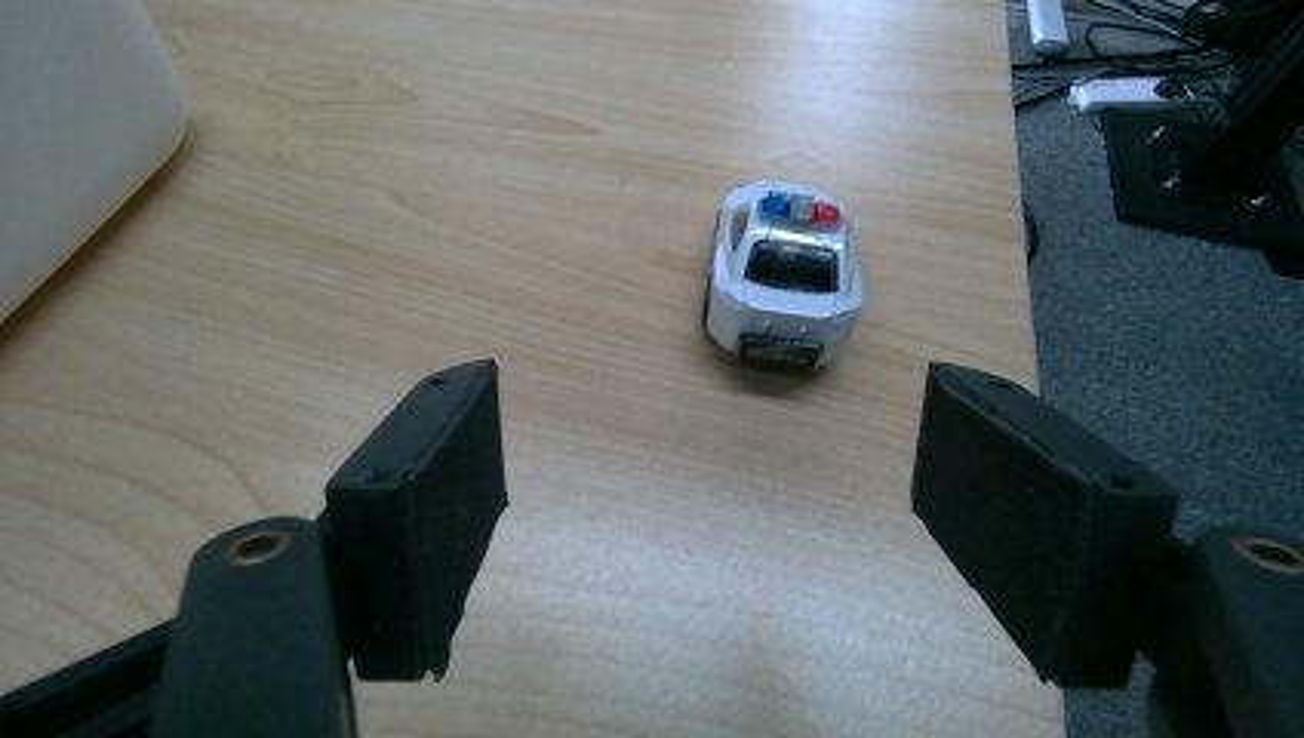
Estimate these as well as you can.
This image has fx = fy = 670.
Is the breadth of the car smaller than 6.7 cm? Return JSON. Answer: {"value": true}
Tell me how far into the scene the car sits, measured from the camera. [cm] Return JSON. Answer: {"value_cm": 17.3}
